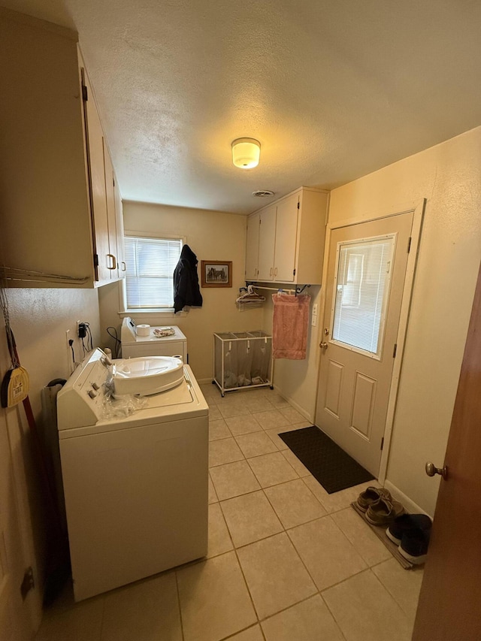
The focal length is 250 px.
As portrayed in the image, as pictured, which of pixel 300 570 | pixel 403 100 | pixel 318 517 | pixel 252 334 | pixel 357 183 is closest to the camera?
pixel 403 100

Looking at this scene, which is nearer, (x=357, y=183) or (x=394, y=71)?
(x=394, y=71)

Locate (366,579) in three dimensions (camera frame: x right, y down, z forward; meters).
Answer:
(0.67, 1.38, 1.36)

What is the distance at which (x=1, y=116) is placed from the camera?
2.55 ft

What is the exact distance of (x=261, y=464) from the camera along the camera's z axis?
2.15m

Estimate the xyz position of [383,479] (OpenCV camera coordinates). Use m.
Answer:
(1.11, 1.24, 1.97)

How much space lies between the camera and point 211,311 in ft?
11.7

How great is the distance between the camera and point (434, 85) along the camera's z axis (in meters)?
1.07

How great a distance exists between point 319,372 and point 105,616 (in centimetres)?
222

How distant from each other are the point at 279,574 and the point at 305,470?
0.82m

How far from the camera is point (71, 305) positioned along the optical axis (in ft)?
5.79

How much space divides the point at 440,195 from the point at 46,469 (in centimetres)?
261

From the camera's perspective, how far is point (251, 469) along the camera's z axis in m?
2.10

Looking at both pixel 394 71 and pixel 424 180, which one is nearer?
pixel 394 71

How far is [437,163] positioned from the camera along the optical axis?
1547 millimetres

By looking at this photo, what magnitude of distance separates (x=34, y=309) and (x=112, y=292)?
2.03 metres

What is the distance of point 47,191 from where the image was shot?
852mm

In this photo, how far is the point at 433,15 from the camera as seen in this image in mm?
799

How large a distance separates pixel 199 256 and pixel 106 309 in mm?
1343

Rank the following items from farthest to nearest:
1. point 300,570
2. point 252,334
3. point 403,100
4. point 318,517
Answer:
1. point 252,334
2. point 318,517
3. point 300,570
4. point 403,100

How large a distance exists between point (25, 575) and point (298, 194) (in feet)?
9.76

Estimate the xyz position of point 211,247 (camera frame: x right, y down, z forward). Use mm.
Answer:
(-391, -984, 3436)

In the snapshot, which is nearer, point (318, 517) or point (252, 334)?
point (318, 517)
